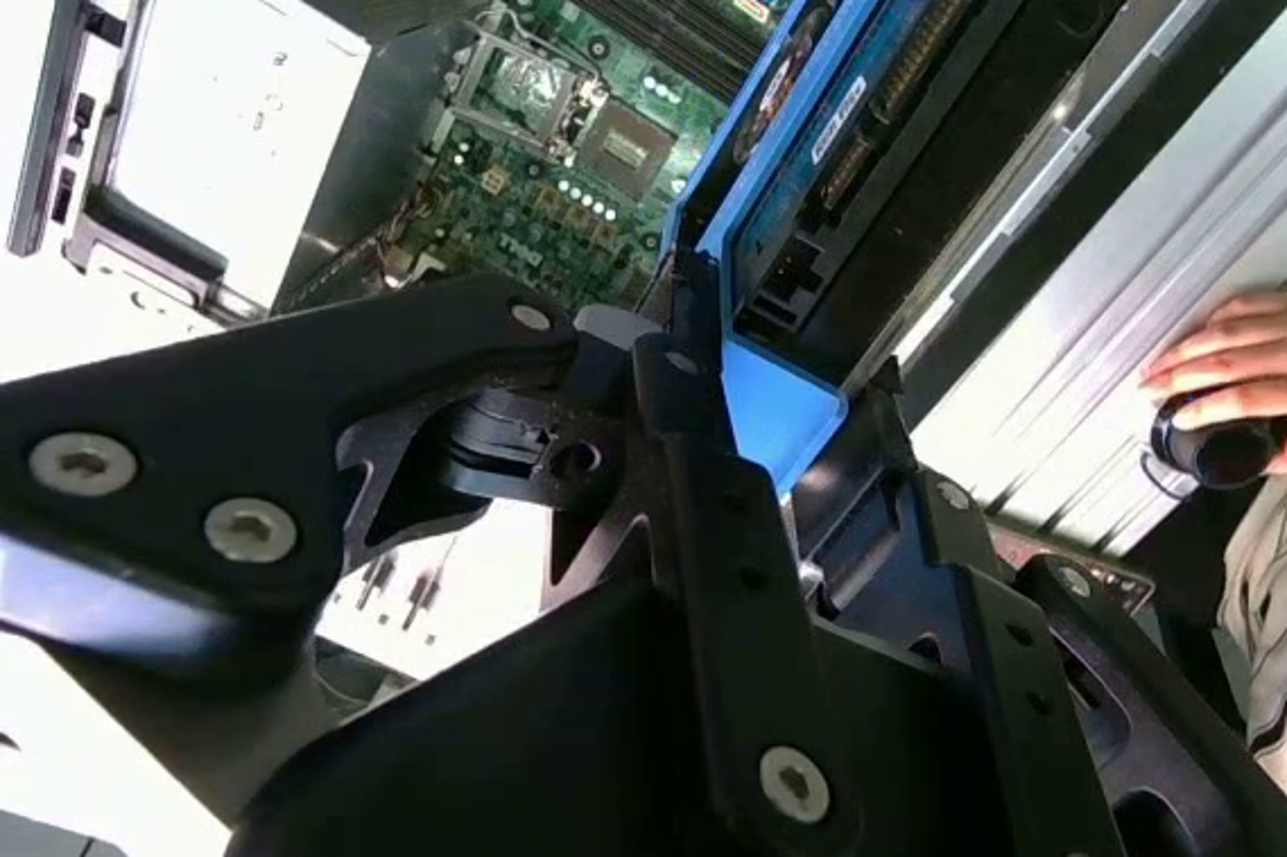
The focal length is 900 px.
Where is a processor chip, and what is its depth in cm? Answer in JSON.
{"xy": [625, 148], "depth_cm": 48.0}
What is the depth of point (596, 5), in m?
0.442
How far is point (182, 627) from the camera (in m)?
0.061
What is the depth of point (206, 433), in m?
0.072
